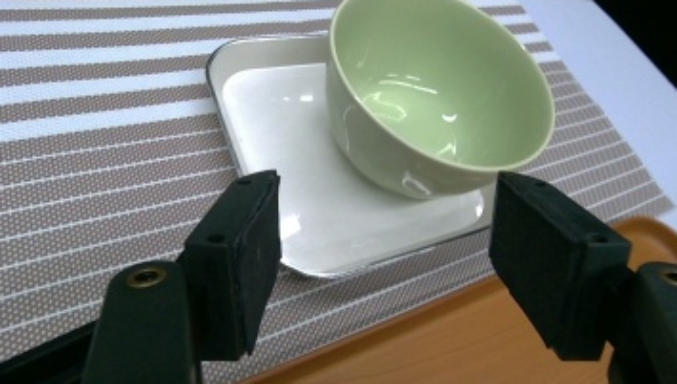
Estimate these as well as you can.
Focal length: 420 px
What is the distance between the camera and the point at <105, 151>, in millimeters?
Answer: approx. 207 mm
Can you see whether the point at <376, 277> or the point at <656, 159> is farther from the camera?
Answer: the point at <656, 159>
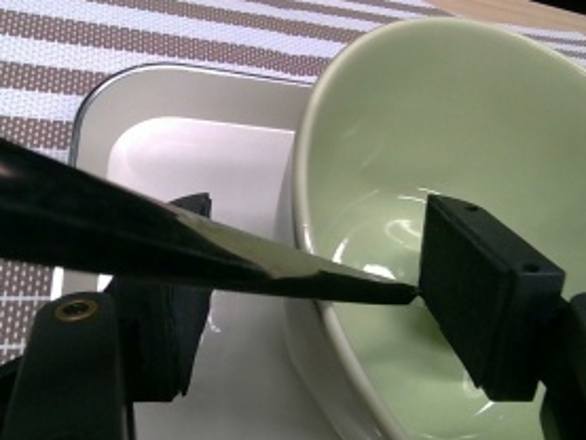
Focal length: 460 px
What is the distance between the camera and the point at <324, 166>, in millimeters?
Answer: approx. 123 mm
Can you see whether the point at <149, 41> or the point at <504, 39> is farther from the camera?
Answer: the point at <149, 41>
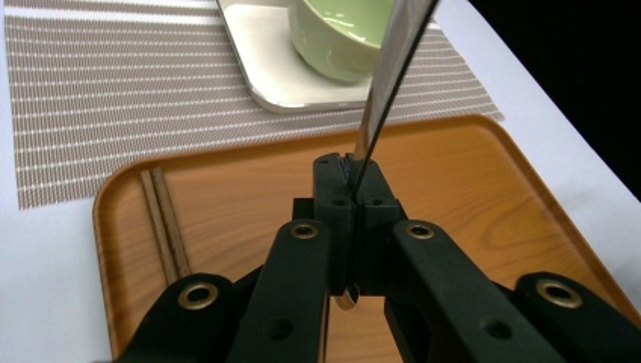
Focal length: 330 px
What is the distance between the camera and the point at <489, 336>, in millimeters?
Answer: approx. 48 mm
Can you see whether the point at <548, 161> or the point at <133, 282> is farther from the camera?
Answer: the point at <548, 161>
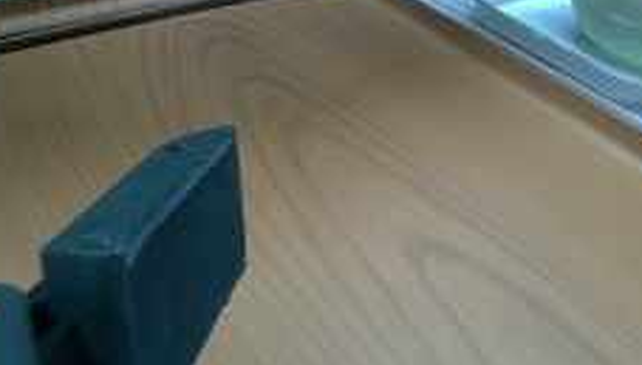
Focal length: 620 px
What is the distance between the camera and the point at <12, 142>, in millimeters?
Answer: approx. 270 mm
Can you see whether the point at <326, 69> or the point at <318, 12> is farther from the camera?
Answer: the point at <318, 12>
